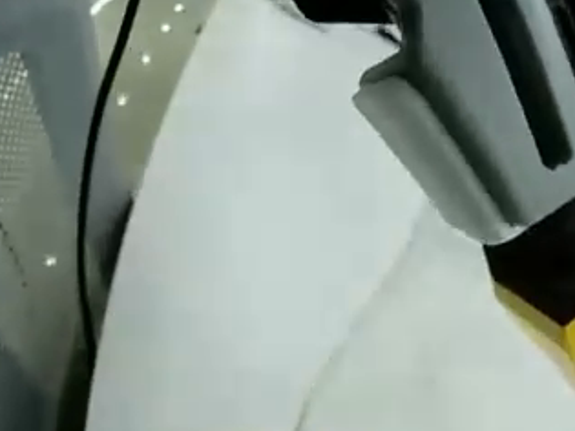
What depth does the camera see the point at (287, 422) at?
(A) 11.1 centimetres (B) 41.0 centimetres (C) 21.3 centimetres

(C) 21.3 centimetres

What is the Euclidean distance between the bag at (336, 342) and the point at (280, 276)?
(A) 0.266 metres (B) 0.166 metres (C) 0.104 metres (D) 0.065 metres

(D) 0.065 metres

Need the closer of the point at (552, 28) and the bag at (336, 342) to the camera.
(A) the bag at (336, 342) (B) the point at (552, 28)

(B) the point at (552, 28)

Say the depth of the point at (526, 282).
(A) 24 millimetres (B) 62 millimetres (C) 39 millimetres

(B) 62 millimetres

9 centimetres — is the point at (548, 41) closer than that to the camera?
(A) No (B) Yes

(B) Yes

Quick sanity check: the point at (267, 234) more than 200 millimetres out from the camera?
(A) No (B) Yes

(B) Yes

